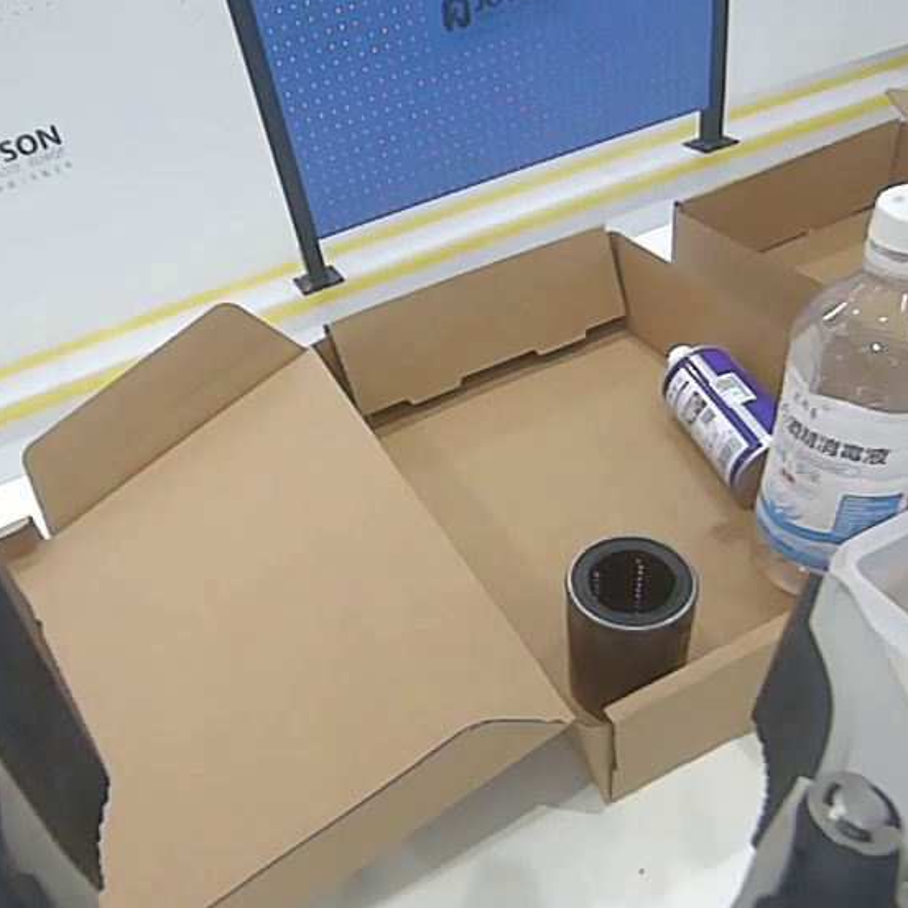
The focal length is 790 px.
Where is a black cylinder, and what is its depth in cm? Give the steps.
Pixel: (630, 588)
Endpoints: (567, 627), (690, 622)
Apparent size = sqrt((690 - 567)^2 + (627 - 622)^2) = 123 px
Actual size ≈ 4.7 cm
Distance = focal length * actual size / apparent size = 790 * 4.7 / 123 = 30.2 cm
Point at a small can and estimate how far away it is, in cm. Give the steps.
Pixel: (711, 393)
Endpoints: (692, 440), (762, 388)
Apparent size = sqrt((762 - 692)^2 + (440 - 388)^2) = 87 px
Actual size ≈ 4.4 cm
Distance = focal length * actual size / apparent size = 790 * 4.4 / 87 = 40.0 cm
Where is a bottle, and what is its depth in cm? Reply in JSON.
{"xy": [879, 357], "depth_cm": 28.1}
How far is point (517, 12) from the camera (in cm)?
225.3
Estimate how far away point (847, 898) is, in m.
0.073
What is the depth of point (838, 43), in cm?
267.9
